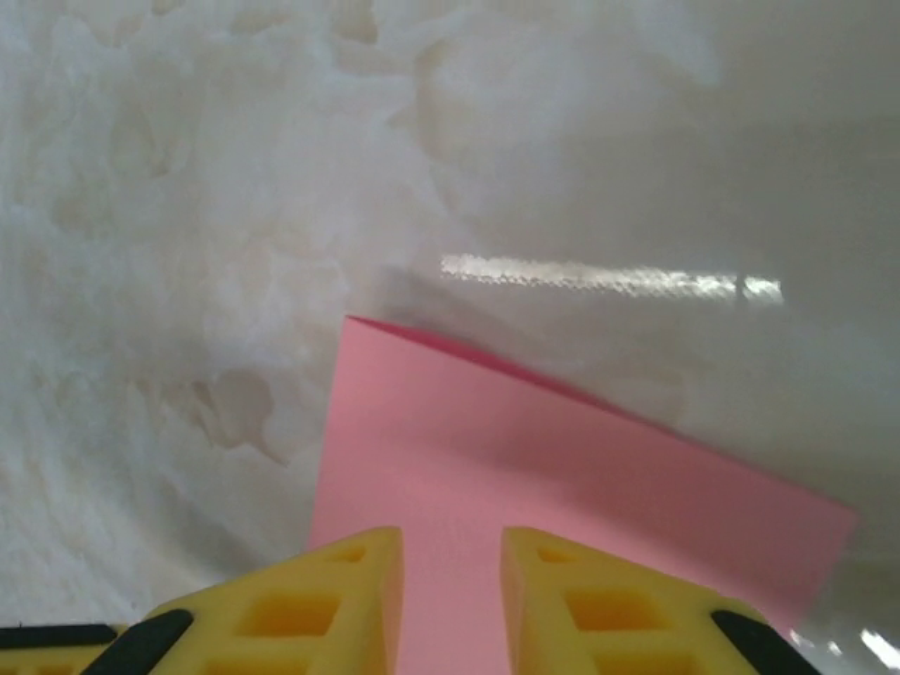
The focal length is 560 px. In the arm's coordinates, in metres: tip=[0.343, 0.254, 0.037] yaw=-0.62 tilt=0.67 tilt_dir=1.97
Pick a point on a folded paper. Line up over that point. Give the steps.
Folded paper: at (563, 477)
Where the gripper would land: (517, 505)
Error right in the image ≈ 0.010 m
Error up in the image ≈ 0.008 m
Image right, in the arm's axes = (cos(yaw), sin(yaw)) = (cos(-0.62), sin(-0.62)) = (0.814, -0.581)
Image up, in the arm's axes = (-sin(yaw), cos(yaw)) = (0.581, 0.814)
Move = error right × image right + error up × image up = 0.010 × (0.814, -0.581) + 0.008 × (0.581, 0.814) = (0.013, 0.001) m
New position = tip + move = (0.343, 0.254) + (0.013, 0.001) = (0.356, 0.255) m
Distance to move = √(0.013² + 0.001²) = 0.013 m
Lined up before the move (within 0.02 m)? 0.013 < 0.02, so yes
